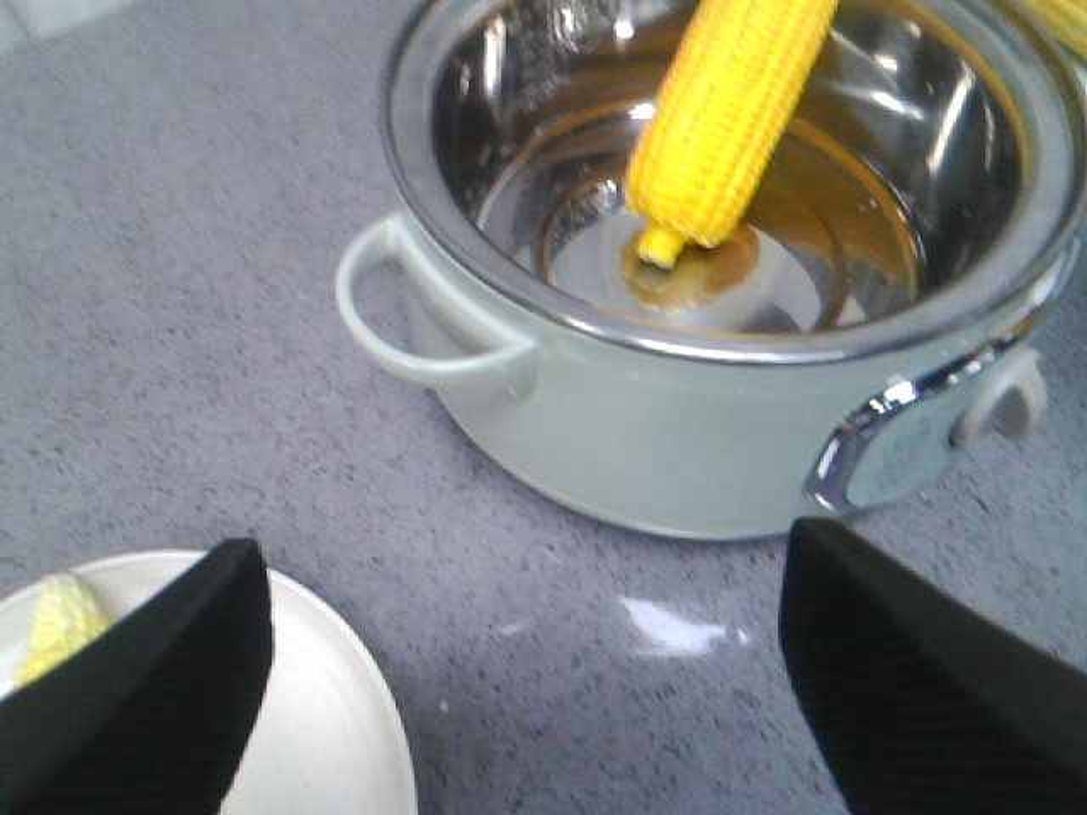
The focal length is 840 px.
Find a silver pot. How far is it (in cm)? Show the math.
Location: (681, 460)
Opposite edges: (338, 270), (1070, 270)
Apparent span = 1070 - 338 = 732 px
Actual span: about 21.8 cm
Distance = focal length * actual span / apparent span = 840 * 21.8 / 732 = 25.0 cm
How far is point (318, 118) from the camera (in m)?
0.478
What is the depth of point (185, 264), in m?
0.416
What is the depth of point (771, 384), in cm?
24.1
